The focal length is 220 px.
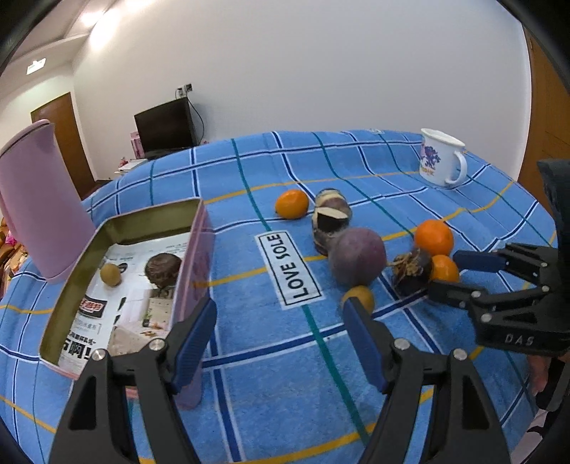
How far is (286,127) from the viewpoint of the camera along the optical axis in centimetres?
130.5

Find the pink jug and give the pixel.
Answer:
[37, 203]

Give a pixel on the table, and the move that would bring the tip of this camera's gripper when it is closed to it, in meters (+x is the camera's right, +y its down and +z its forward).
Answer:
(249, 393), offset (-0.019, 0.063, -0.012)

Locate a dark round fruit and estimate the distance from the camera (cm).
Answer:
(163, 266), 17.7 cm

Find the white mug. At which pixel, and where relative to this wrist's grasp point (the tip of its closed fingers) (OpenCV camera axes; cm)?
(440, 162), offset (30.1, -18.7, 17.3)

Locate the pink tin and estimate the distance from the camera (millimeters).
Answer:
(198, 250), 179 millimeters

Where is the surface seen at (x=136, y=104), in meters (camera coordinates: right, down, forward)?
(-1.508, -1.471, 1.572)

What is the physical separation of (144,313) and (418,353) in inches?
8.17

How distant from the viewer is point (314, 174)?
0.354 meters

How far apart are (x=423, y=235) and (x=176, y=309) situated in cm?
22.8

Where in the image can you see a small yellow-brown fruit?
(110, 274)

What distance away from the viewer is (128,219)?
0.225 meters

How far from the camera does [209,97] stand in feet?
4.366

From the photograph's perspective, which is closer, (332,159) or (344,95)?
(332,159)

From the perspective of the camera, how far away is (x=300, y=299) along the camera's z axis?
0.175m

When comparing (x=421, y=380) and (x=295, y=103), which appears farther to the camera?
(x=295, y=103)

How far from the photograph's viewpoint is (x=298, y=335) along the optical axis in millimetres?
150

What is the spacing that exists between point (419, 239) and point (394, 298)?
2.95 inches

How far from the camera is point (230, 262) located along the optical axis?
0.698 feet

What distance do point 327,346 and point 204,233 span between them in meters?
0.152

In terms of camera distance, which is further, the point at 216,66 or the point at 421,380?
the point at 216,66

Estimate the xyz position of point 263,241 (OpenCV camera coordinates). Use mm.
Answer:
(-17, -3, 228)

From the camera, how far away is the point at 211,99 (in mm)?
1338
